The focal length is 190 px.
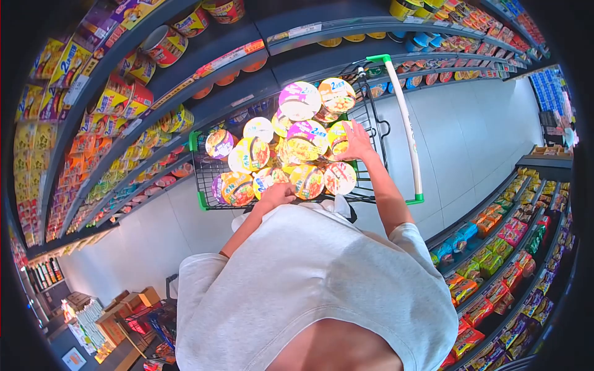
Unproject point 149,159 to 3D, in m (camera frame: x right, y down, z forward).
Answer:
(-0.761, -0.159, 0.777)

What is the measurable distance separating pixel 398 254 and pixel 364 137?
0.390 m

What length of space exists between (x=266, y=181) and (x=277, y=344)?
59.3 cm

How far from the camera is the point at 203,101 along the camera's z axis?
763 mm

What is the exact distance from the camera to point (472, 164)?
4.665 ft

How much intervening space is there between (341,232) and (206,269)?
276mm

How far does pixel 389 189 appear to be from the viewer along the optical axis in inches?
16.56

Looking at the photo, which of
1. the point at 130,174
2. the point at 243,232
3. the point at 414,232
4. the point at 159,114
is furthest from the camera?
the point at 130,174

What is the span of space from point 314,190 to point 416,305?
0.570 metres

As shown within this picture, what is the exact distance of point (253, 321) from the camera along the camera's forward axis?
18.5 centimetres

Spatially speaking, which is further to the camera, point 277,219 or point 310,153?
point 310,153

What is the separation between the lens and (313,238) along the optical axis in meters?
0.351

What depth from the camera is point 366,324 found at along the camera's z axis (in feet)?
0.511

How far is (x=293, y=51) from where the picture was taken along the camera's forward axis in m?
0.697

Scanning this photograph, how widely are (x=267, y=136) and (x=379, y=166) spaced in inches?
19.55

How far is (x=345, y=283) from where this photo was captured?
0.229 meters

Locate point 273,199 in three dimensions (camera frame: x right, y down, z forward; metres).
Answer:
(-0.062, 0.029, 0.559)

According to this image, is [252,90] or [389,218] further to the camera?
[252,90]

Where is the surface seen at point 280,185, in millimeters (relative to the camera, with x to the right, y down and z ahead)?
(-42, -13, 600)

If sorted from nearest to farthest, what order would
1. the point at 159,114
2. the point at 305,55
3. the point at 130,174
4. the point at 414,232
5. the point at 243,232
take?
the point at 414,232 < the point at 243,232 < the point at 159,114 < the point at 305,55 < the point at 130,174

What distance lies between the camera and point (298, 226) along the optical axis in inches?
15.29

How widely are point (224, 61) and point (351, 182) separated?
633 millimetres

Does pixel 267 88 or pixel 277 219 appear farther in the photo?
pixel 267 88
